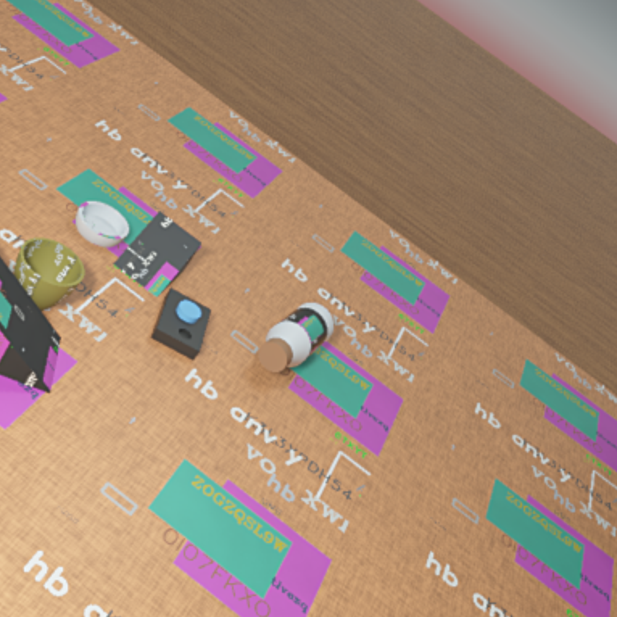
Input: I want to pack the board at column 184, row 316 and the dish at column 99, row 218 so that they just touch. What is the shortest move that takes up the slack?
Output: ~6.9 centimeters
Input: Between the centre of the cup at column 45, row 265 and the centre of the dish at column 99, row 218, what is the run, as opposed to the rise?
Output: ~13.8 centimeters
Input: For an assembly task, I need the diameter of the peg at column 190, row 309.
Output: ~2.2 centimeters
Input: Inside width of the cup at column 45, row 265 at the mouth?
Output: ~5.3 centimeters
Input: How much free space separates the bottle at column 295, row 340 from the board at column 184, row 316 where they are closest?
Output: ~5.4 centimeters
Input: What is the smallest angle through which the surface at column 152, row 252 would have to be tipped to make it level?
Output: ~32°
